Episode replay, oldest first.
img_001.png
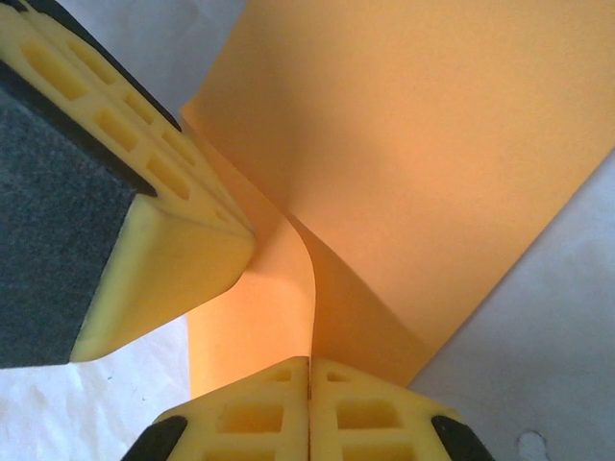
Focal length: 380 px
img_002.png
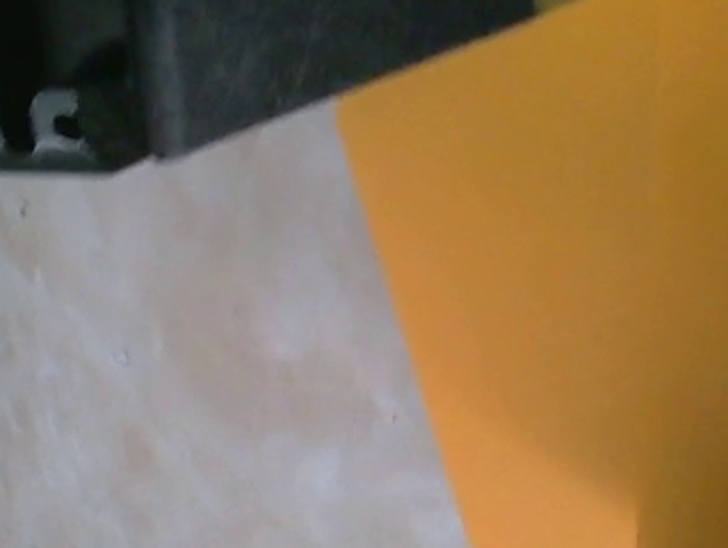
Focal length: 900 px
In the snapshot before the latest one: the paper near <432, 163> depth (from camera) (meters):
0.085
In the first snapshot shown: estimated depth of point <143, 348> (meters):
0.121
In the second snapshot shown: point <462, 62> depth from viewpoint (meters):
0.128
